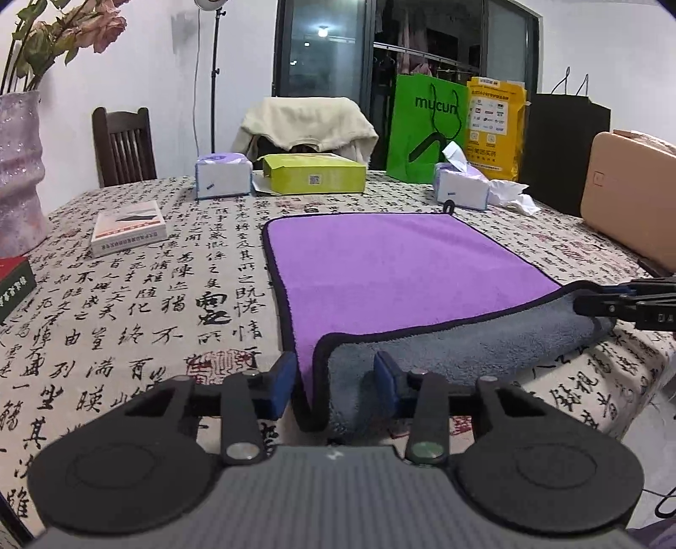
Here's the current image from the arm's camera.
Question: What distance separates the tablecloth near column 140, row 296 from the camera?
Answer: 0.228m

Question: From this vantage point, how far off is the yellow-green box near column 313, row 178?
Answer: 0.531m

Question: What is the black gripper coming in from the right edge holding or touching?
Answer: a corner of the purple and grey towel

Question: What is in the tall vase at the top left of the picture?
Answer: pink flowers

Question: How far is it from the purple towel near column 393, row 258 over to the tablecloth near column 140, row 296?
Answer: 0.240m

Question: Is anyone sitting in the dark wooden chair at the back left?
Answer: no

